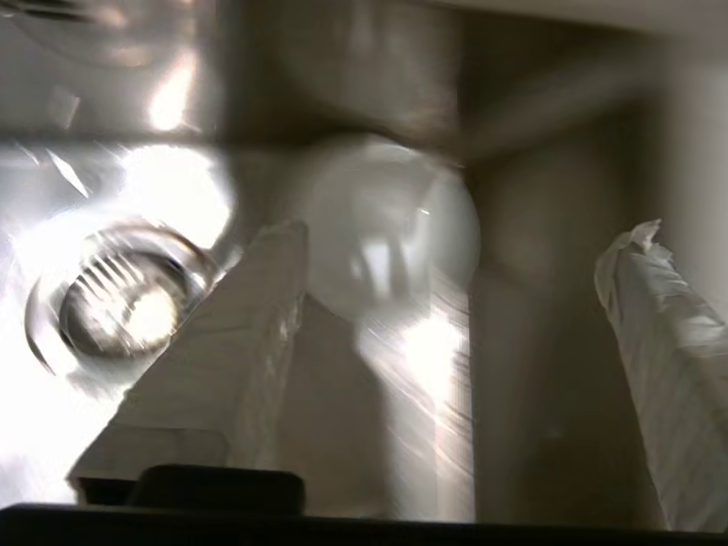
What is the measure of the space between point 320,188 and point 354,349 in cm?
12.8

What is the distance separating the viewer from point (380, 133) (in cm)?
33.9

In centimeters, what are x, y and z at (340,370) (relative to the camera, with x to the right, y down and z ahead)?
(-1.9, 7.7, 39.1)

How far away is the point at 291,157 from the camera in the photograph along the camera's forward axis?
1.174 feet

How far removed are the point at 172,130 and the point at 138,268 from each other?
0.318 feet

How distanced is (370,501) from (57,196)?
12.45 inches

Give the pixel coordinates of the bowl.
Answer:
(393, 221)

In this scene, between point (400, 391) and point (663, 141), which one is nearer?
point (663, 141)

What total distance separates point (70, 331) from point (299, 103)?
0.216m

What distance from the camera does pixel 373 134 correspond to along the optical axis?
0.339 metres

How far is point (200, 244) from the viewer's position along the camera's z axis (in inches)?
14.07

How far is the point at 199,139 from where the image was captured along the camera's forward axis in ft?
1.117

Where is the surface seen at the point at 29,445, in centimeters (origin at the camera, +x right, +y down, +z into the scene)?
(-22.4, 11.6, 34.6)

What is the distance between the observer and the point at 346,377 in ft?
1.287

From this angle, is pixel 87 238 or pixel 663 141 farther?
pixel 87 238

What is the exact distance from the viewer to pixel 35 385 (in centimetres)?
34.4

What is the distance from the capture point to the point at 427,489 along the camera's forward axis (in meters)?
0.403

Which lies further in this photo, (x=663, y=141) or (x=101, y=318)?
(x=101, y=318)
